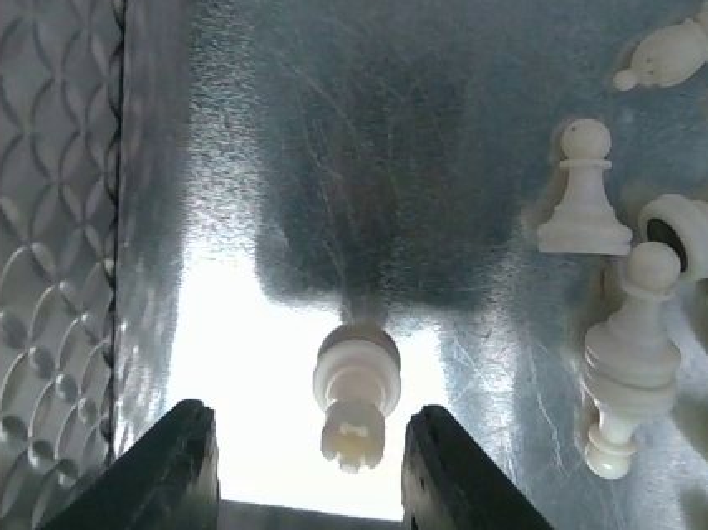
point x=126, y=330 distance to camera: 5in.
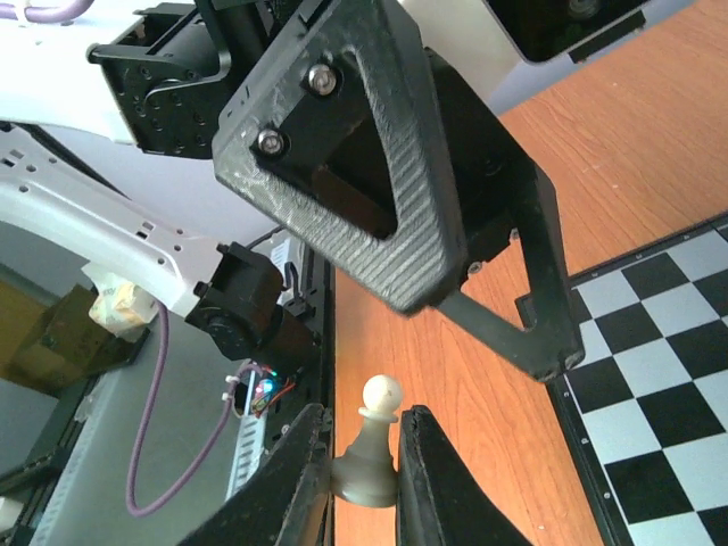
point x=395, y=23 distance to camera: 4in.
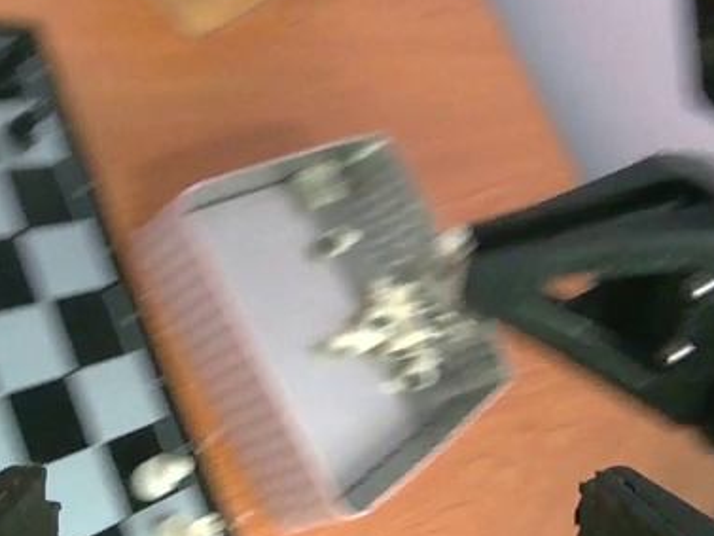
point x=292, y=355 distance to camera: 16in.
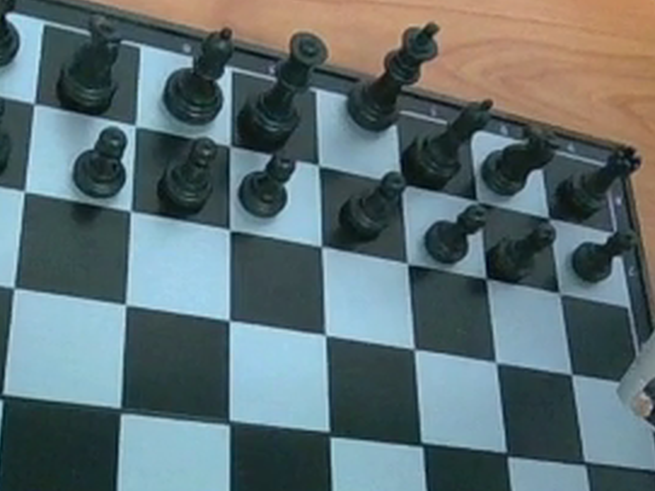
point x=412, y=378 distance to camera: 12in.
